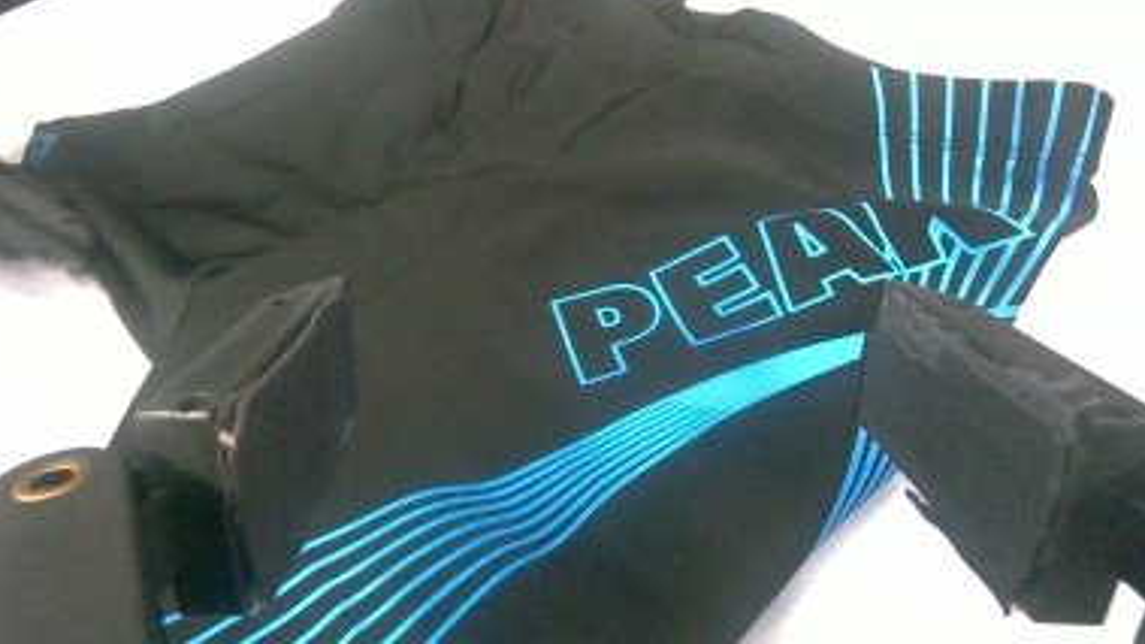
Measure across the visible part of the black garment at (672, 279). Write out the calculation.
True size: about 32.1 cm
Endpoints: (104, 279), (1031, 279)
Size in pixels = 1031 - 104 = 927 px
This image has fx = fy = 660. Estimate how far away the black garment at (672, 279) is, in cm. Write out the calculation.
Distance = focal length * true size / size in pixels = 660 * 32.1 / 927 = 22.9 cm
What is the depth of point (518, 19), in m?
0.32
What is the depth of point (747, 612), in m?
0.15
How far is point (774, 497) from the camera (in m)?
0.17
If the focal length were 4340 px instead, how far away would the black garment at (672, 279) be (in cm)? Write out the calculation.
Distance = focal length * true size / size in pixels = 4340 * 32.1 / 927 = 150.3 cm
